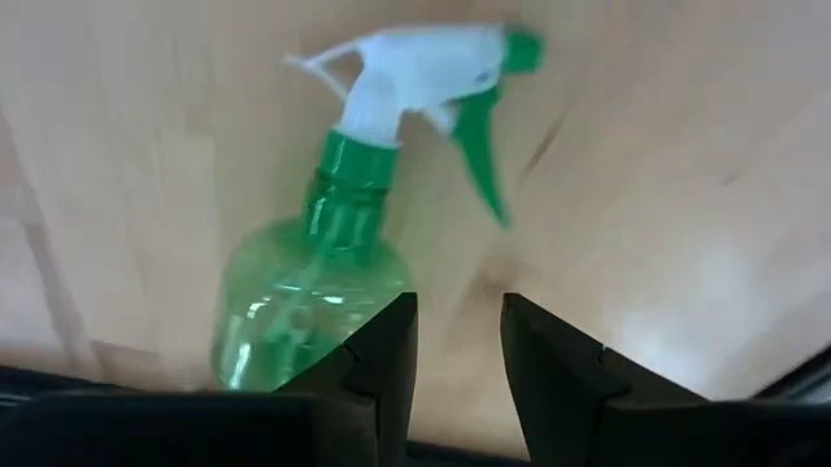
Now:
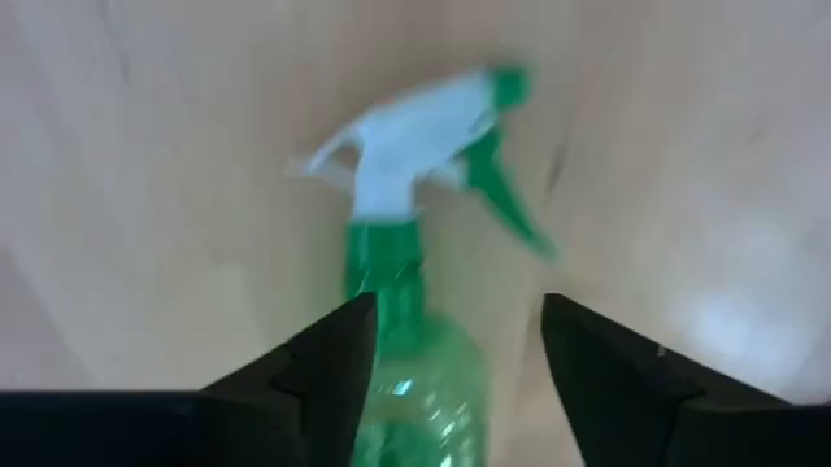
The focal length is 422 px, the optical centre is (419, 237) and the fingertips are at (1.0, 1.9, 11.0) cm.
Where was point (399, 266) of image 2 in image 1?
[365, 190]
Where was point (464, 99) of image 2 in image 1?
[476, 49]
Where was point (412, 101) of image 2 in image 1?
[426, 34]
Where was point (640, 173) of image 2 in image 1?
[616, 178]
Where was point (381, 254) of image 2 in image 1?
[350, 173]
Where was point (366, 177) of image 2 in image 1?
[358, 93]
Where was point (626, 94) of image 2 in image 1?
[628, 99]
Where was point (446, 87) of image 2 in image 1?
[459, 33]
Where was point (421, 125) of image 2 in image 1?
[428, 59]
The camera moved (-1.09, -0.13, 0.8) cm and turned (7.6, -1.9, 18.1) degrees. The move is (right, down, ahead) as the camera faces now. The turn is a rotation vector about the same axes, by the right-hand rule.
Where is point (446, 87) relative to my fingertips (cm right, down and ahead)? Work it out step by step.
Same point in image 1: (459, 33)
Lens distortion: small
With the camera's turn undone = (459, 33) rotated by (-7.6, 1.9, -18.1) degrees = (417, 93)
Parallax in x = 417 - 446 = -29 px
Pixels from centre = 417 - 419 = -2 px
Depth = (focal length · move right - pixels from centre · move ahead) / parallax = (422 · (-1.09) - (-2) · 0.8) / (-29) = (-459.98 - (-1.6)) / (-29) = -458.38 / (-29) = 15.8 cm
Right of the camera = (x - centre x) · depth / focal length = (446 - 419) · 15.8 / 422 = 1.0 cm
Down from the camera = (y - centre y) · depth / focal length = (87 - 237) · 15.8 / 422 = -5.6 cm
Offset = (right, down, depth) - fingertips = (1.0, -5.6, 15.8) - (1.0, 1.9, 11.0) = (0.0, -7.5, 4.8) cm
Between the fingers? no
